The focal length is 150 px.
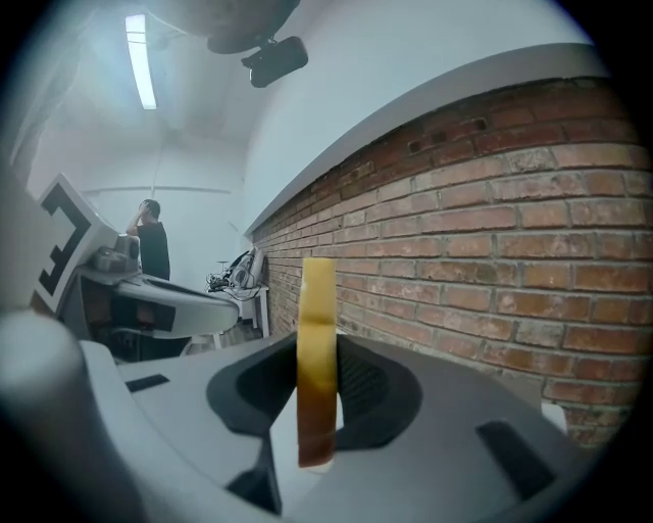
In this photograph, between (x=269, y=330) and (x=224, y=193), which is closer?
(x=269, y=330)

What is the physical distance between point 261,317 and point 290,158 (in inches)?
56.95

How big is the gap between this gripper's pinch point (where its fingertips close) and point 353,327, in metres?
0.51

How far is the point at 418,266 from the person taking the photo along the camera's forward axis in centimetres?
36.8

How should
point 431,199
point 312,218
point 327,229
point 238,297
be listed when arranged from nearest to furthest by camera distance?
point 431,199 < point 327,229 < point 312,218 < point 238,297

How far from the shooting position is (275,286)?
52.40 inches

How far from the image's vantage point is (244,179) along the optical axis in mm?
2205

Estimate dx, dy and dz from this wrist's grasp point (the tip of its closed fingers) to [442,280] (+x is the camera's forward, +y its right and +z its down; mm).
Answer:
(209, 297, -6)

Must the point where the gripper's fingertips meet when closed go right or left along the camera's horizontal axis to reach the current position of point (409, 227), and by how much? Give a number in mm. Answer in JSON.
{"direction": "right", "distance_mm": 247}

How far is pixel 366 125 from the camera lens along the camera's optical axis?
1.106 ft

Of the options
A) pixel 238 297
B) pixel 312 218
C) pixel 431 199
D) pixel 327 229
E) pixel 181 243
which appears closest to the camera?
pixel 431 199

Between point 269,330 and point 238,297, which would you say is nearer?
point 238,297

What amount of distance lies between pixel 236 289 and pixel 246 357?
1.49 metres

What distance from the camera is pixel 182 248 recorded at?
1.72 m

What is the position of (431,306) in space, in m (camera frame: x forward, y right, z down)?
(0.335, 0.276, 0.117)

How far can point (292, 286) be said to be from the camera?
1030mm

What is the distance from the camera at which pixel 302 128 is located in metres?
0.58

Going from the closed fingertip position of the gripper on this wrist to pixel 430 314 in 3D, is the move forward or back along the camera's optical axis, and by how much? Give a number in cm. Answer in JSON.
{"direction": "forward", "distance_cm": 23.0}

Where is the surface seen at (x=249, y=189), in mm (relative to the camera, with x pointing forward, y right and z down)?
(1674, -888, -872)

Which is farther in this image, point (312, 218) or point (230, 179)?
point (230, 179)

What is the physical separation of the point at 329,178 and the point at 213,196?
2.21m

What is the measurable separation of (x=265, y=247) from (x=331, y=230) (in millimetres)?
1142

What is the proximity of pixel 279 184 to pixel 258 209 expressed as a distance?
0.53 m

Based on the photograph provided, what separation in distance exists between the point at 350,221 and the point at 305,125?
0.49 m

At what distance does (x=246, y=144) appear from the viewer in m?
2.19

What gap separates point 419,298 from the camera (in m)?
0.36

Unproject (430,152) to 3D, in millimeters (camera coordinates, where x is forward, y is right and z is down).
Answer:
(313, 288, -291)
